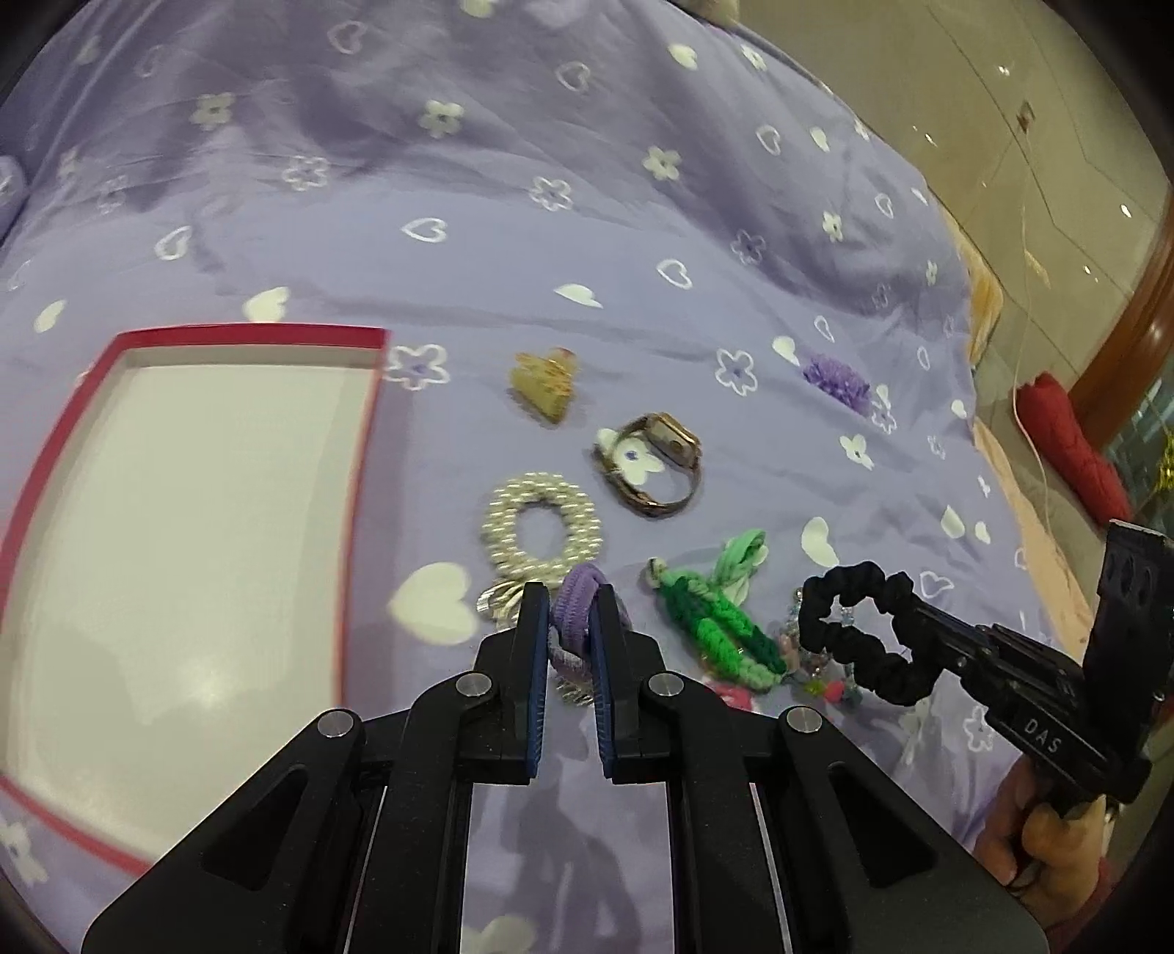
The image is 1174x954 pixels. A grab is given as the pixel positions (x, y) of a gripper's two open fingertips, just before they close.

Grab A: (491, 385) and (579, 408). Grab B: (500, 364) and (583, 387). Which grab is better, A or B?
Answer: B

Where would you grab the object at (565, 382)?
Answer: [[509, 387], [579, 371]]

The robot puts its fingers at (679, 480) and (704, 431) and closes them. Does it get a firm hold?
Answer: Yes

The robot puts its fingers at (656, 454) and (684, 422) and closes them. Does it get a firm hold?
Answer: Yes

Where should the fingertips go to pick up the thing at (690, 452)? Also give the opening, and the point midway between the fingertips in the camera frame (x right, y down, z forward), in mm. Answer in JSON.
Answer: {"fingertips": [[646, 454], [695, 424]], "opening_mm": 52, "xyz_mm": [65, -28, 271]}

